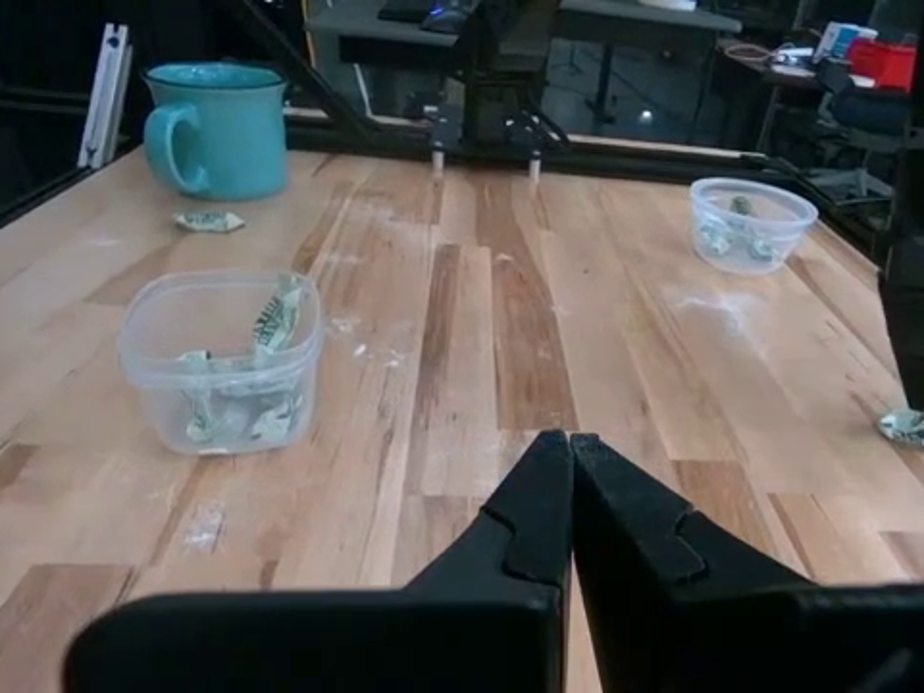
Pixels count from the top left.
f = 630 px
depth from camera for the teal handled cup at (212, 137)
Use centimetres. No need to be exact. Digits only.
51
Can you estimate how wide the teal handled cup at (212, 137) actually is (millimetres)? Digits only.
110
